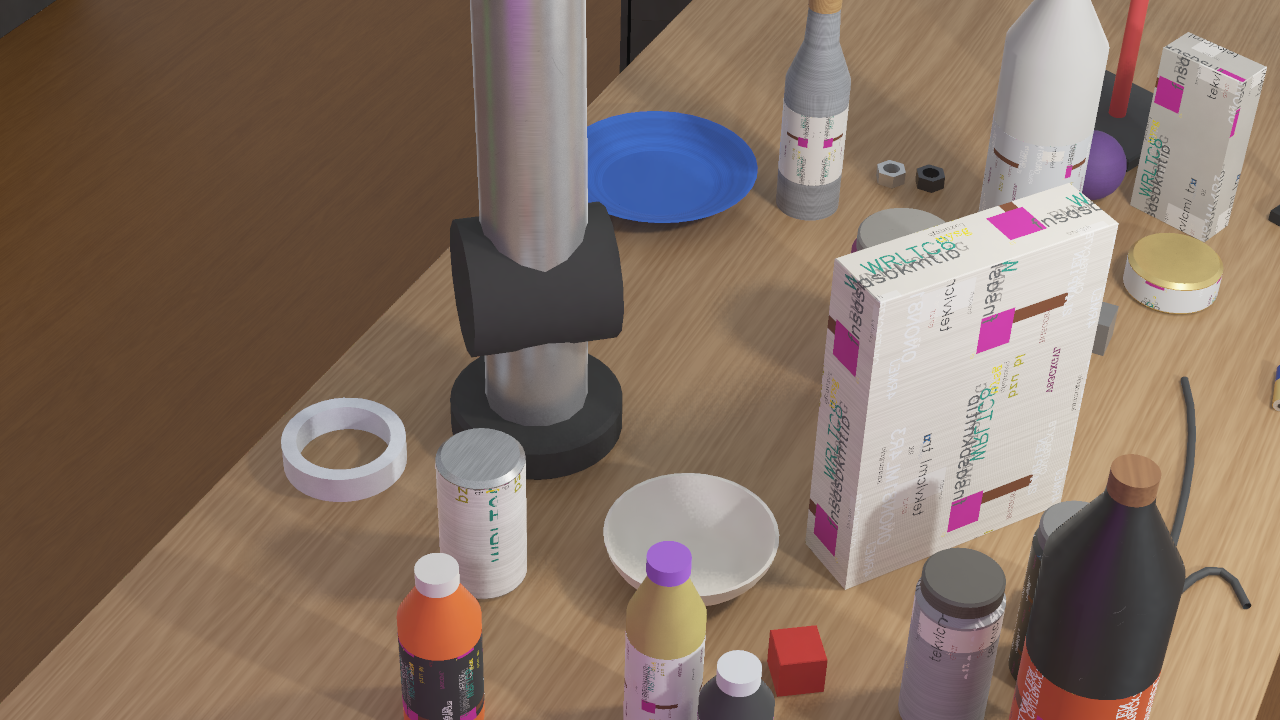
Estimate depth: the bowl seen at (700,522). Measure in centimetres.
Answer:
165 cm
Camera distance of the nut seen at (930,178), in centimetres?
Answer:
202 cm
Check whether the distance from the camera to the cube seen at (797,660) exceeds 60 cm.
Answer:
yep
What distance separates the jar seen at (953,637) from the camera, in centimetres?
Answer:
142 cm
